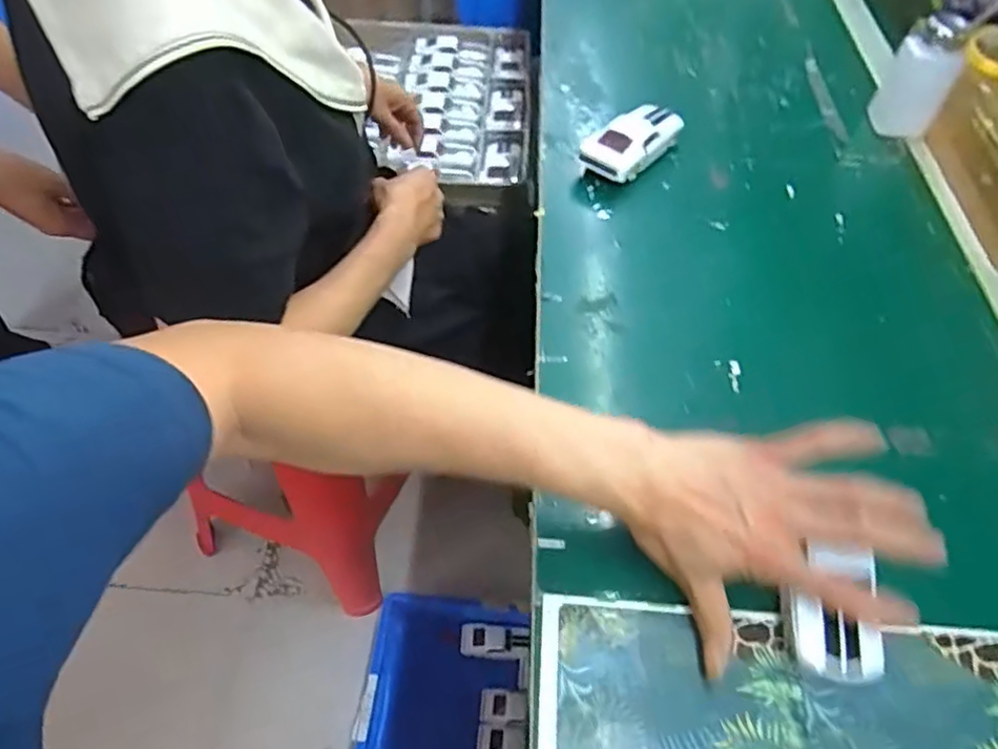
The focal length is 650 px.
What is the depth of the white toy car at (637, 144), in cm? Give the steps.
Endpoints: (584, 172), (672, 111)
Real size ≈ 11.1 cm
Apparent size = sqrt((672 - 584)^2 + (172 - 111)^2) = 107 px
Distance from the camera = focal length * real size / apparent size = 650 * 11.1 / 107 = 67.4 cm
